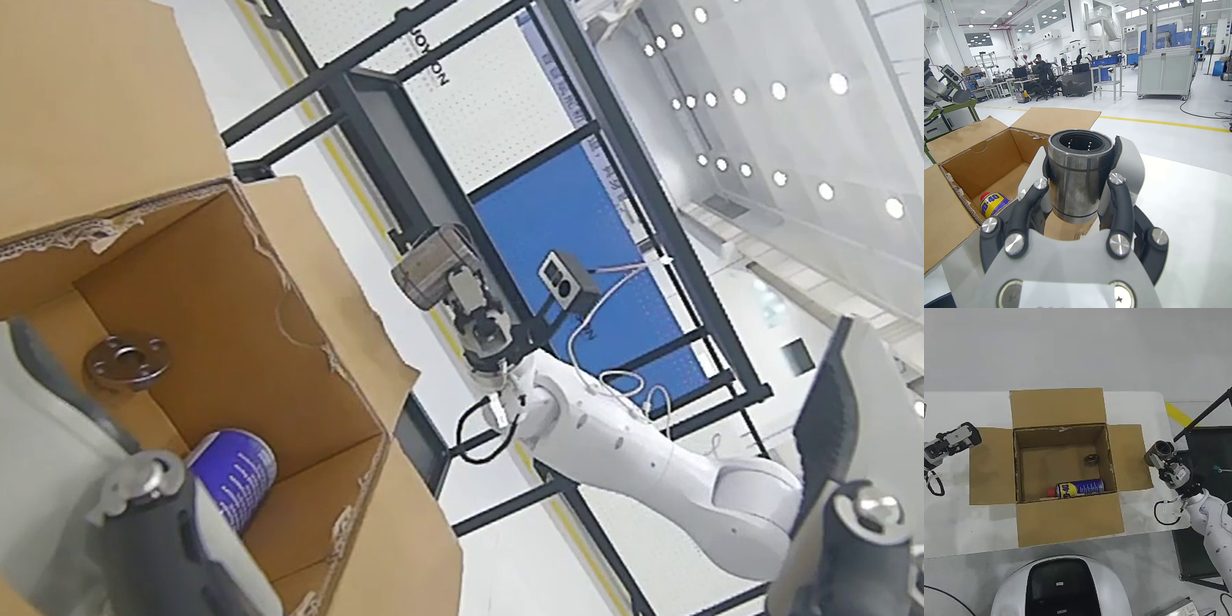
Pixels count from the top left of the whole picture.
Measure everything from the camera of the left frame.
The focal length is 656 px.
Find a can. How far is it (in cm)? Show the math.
Pixel: (229, 471)
Edges: (211, 433), (262, 503)
Apparent size = sqrt((262 - 211)**2 + (503 - 433)**2) = 87 px
Real size ~ 6.4 cm
Distance = focal length * real size / apparent size = 656 * 6.4 / 87 = 48.3 cm
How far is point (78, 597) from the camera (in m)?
0.08
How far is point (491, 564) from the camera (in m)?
2.51
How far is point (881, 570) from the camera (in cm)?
7.4
